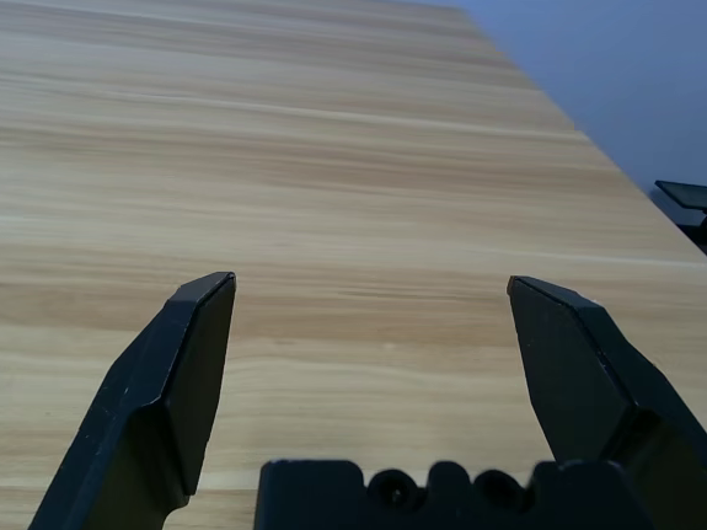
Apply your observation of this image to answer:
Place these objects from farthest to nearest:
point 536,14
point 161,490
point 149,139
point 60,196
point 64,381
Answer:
1. point 536,14
2. point 149,139
3. point 60,196
4. point 64,381
5. point 161,490

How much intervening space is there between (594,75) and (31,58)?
0.95m

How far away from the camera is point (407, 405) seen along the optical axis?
0.747ft

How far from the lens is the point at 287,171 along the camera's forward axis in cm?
40.5

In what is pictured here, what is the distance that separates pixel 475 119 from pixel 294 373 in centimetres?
39.9

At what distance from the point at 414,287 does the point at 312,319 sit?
69 mm

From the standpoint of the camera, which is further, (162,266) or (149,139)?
(149,139)

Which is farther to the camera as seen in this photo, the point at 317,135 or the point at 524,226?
the point at 317,135

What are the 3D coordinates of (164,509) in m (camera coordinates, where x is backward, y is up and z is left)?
(-0.088, -0.046, 0.035)

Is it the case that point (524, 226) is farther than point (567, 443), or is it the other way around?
point (524, 226)

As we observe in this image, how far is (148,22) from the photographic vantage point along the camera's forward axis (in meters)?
0.58

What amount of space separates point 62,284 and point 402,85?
0.45 meters

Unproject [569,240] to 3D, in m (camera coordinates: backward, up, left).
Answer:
(-0.359, 0.018, -0.157)

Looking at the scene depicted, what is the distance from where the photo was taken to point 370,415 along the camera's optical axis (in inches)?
8.74

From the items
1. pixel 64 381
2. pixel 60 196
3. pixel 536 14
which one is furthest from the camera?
pixel 536 14

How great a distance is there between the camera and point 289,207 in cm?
36.1

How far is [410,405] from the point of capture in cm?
22.8

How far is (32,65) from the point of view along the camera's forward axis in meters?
0.52

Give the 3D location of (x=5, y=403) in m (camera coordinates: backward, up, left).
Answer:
(-0.207, -0.062, 0.155)

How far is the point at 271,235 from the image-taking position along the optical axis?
1.084 feet

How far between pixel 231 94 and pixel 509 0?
1.977 feet

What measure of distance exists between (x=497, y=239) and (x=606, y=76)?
81.0 centimetres

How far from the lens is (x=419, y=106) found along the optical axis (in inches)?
21.62
